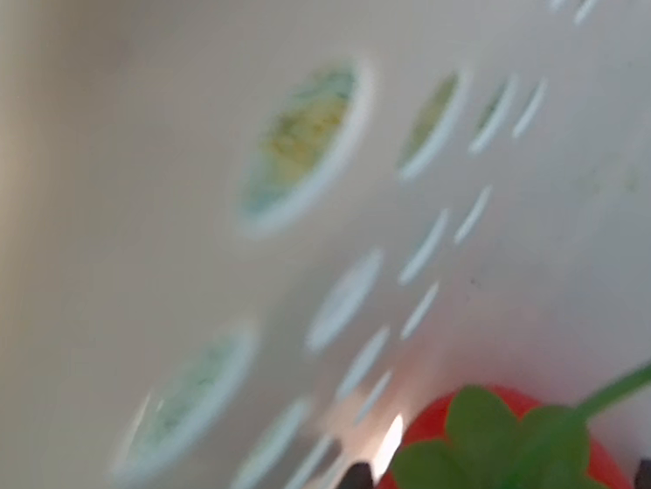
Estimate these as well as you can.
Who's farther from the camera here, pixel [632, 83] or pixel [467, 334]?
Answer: Pixel [467, 334].
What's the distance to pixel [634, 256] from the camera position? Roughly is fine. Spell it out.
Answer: Eighty-four millimetres.
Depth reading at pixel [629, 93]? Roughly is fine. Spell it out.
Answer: Seventy-nine millimetres.
